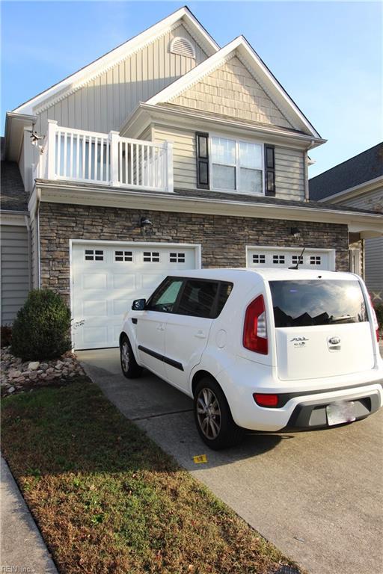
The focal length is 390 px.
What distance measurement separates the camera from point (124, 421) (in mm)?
4203

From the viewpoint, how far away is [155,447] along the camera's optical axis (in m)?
3.61

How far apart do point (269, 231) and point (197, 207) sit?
6.75 ft

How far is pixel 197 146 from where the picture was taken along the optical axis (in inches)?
424

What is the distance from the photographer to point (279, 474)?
125 inches

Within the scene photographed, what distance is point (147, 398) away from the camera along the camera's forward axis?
503 centimetres

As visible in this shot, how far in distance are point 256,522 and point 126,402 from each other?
263cm

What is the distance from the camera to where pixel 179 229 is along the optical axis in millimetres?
8742

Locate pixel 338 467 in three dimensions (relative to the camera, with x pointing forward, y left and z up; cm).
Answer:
(331, -125, -153)

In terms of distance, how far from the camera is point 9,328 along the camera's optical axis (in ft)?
30.6

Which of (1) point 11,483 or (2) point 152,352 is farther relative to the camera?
(2) point 152,352

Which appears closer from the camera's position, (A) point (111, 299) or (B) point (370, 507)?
(B) point (370, 507)

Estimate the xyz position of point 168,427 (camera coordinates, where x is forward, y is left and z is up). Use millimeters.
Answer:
(4141, 242, -1487)

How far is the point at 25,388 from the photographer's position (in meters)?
5.64

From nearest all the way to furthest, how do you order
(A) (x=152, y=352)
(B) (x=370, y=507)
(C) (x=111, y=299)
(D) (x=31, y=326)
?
(B) (x=370, y=507) → (A) (x=152, y=352) → (D) (x=31, y=326) → (C) (x=111, y=299)

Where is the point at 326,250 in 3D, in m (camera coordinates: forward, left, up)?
(10.30, -3.56, 0.98)

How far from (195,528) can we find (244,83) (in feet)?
39.6

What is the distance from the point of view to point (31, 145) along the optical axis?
36.7 ft

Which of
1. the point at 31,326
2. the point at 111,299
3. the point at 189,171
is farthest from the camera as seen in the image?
the point at 189,171

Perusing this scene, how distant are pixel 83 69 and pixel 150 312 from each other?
30.5 feet

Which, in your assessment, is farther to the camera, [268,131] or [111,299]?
[268,131]

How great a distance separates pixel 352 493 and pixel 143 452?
1.73 metres

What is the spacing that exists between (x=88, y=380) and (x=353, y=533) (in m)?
4.31
